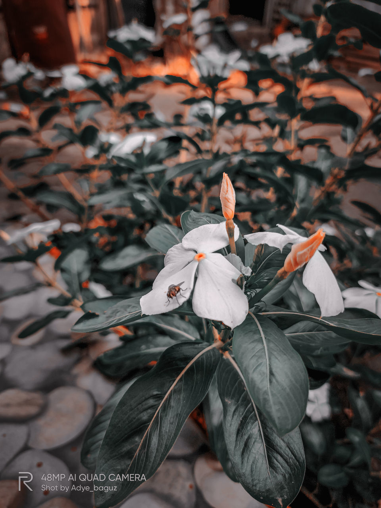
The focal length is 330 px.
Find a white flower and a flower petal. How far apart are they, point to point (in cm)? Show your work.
White flower: pixel (207, 282), depth ≈ 12.2 cm
Flower petal: pixel (219, 292), depth ≈ 12.0 cm
Gap across the image ≈ 0.5 cm
Depth gap = 12.2 − 12.0 = 0.2 cm
Straight-line distance = √(gap across the image² + depth gap²) = √(0.5² + 0.2²) = 0.5 cm
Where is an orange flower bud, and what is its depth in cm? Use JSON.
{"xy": [228, 197], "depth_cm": 13.0}
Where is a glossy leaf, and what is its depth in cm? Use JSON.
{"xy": [271, 372], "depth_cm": 12.5}
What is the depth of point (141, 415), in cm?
15.8
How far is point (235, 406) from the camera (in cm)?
16.2
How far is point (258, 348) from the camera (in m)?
0.132
